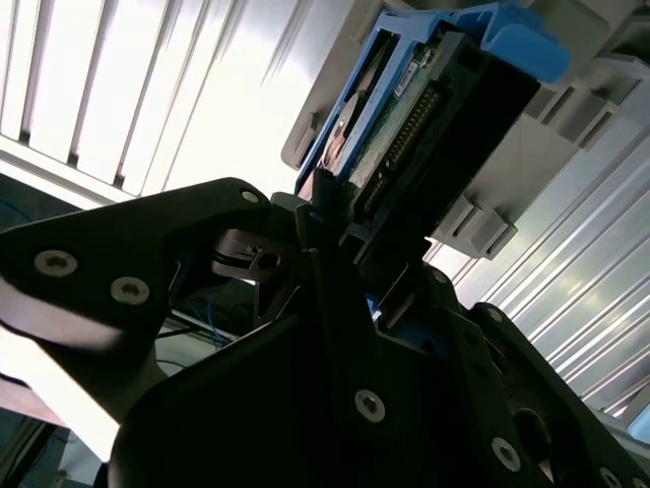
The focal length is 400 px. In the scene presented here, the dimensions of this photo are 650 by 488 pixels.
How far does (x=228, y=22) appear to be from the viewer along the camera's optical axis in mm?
282

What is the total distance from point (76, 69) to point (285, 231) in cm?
28.5

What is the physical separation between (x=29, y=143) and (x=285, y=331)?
0.358 m

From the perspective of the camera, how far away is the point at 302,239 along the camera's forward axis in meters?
0.107

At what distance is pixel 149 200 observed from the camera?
0.093m

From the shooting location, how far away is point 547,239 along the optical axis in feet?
1.200

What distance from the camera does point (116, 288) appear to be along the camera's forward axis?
70 mm

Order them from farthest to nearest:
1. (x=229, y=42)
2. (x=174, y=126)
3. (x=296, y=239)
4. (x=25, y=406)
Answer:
1. (x=174, y=126)
2. (x=229, y=42)
3. (x=296, y=239)
4. (x=25, y=406)

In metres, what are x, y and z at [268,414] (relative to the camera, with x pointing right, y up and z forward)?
(-0.009, -0.028, 0.065)

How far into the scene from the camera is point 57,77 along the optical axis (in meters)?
0.304

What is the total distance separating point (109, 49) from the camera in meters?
0.293

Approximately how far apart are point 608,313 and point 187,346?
1229mm

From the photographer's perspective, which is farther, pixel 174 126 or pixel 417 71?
pixel 174 126

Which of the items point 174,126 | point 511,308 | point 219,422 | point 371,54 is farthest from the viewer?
point 511,308

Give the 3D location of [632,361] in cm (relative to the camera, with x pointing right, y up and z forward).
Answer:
(34.1, -13.2, 44.0)

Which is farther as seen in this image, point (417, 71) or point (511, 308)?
point (511, 308)

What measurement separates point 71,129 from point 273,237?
0.987 feet

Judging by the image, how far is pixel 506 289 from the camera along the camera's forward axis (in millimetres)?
394

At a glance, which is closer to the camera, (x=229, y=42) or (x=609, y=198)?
(x=229, y=42)

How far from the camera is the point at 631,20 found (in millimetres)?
264

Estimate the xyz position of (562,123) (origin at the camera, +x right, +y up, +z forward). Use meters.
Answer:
(0.182, 0.090, 0.304)

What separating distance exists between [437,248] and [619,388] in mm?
301
